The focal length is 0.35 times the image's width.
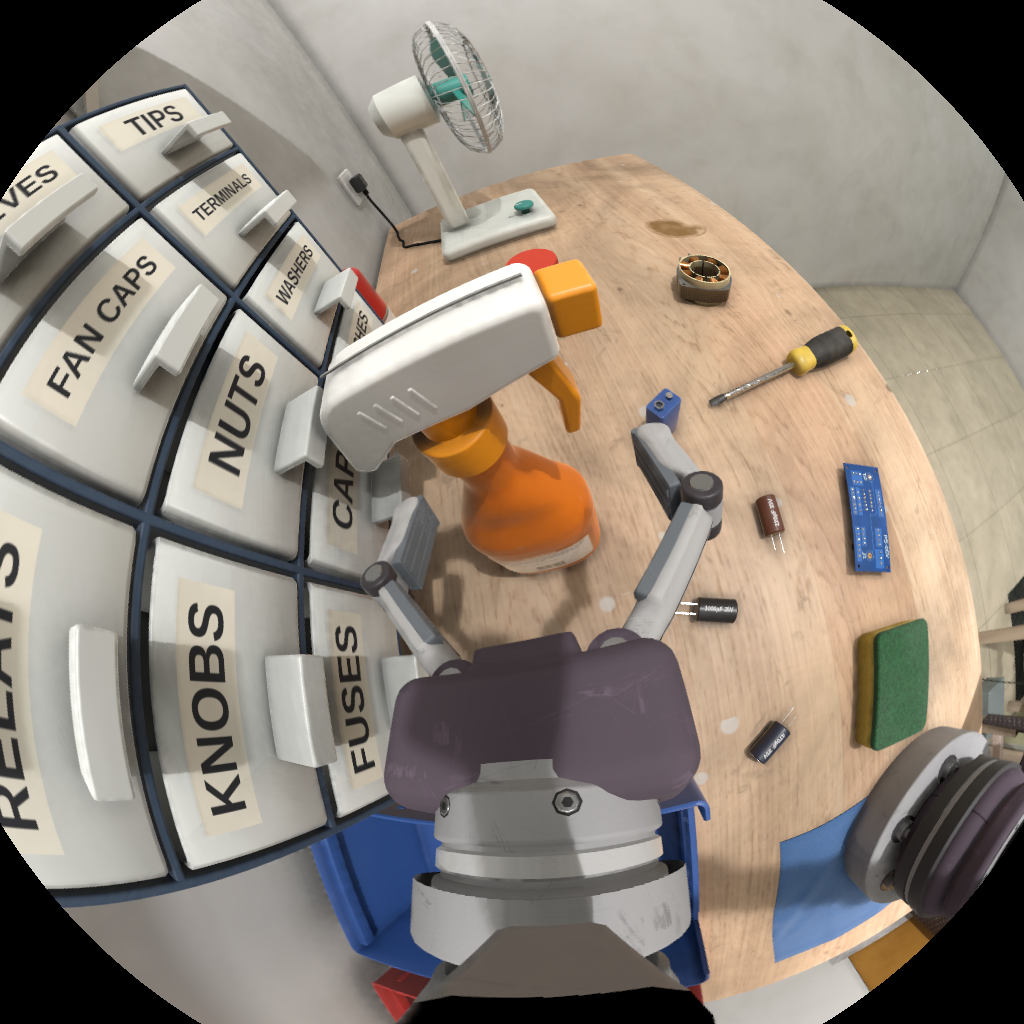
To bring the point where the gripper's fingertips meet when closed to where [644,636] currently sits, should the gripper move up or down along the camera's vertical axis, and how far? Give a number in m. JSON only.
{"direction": "down", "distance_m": 0.035}

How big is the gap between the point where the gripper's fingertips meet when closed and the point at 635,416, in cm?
21.6

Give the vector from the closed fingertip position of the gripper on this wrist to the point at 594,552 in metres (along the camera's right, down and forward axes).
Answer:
(0.058, 0.041, 0.147)

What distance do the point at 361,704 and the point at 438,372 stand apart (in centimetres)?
11.3

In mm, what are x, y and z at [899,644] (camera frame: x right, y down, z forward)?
(289, 99, 143)

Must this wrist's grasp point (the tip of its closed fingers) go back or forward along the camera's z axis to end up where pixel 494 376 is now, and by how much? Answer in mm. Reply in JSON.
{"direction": "back", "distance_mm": 33}

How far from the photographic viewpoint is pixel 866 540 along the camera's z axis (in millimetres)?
192

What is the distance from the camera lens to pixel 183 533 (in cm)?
6.4

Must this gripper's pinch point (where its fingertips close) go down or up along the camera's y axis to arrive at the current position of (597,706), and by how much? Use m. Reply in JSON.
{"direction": "down", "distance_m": 0.039}

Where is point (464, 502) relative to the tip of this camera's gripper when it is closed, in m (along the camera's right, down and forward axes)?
(-0.031, 0.005, 0.058)

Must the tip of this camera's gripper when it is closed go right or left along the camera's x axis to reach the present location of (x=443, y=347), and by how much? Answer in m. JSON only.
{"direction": "left", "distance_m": 0.023}

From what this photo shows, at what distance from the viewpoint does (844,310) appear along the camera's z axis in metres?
1.09

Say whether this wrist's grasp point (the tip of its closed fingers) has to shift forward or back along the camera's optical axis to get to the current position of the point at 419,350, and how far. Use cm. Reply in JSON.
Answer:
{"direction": "back", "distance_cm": 4.6}

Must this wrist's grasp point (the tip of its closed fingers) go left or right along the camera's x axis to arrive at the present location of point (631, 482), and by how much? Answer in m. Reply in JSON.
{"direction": "right", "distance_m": 0.092}

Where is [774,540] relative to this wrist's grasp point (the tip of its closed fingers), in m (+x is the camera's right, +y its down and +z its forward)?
(0.201, 0.032, 0.103)

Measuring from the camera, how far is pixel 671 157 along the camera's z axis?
0.71 meters

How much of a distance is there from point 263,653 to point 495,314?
10.8cm

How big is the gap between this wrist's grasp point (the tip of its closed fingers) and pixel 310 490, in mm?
139

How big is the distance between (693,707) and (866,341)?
6.709 feet

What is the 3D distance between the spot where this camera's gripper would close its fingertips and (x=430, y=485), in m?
0.23
